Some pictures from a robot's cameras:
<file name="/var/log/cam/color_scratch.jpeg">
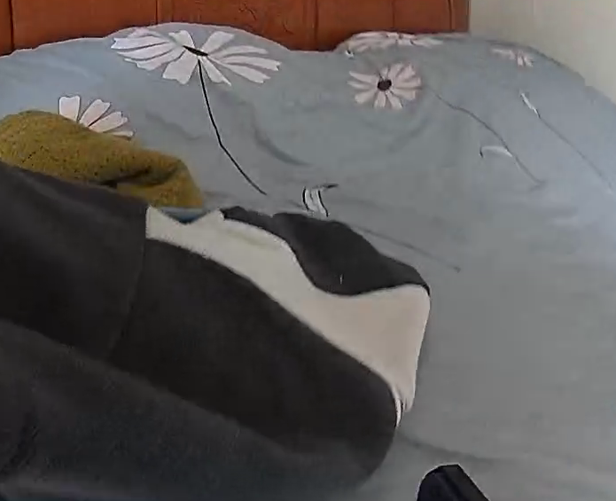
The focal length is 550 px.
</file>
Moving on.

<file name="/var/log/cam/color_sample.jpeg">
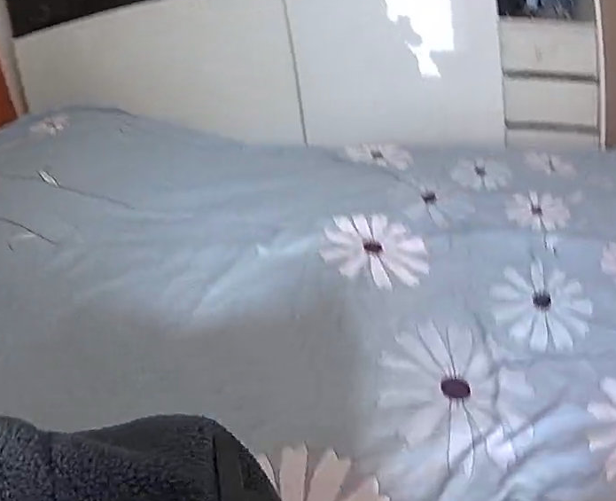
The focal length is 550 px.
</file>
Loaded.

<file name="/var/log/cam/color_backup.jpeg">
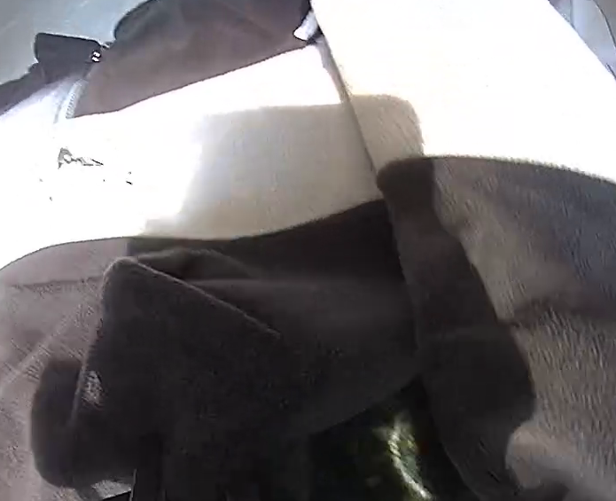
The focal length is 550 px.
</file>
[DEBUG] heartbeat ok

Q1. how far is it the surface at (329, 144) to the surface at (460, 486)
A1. 14.4 cm

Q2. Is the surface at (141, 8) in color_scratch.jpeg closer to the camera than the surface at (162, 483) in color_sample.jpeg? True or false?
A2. false

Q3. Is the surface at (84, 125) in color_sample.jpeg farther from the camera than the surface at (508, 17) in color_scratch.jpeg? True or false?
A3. false

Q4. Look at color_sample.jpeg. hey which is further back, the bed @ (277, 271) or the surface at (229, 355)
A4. the bed @ (277, 271)

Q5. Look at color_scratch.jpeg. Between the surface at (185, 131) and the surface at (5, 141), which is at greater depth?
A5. the surface at (185, 131)

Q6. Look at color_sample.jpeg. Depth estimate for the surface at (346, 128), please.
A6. 181.1 cm

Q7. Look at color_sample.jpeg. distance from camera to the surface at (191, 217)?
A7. 113.0 cm

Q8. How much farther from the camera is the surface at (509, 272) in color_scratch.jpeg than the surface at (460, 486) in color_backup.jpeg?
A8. 42.8 cm

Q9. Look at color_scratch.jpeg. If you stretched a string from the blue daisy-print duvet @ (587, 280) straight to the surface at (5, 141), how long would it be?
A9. 66.6 cm

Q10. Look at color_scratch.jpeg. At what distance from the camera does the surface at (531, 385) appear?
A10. 39.1 cm

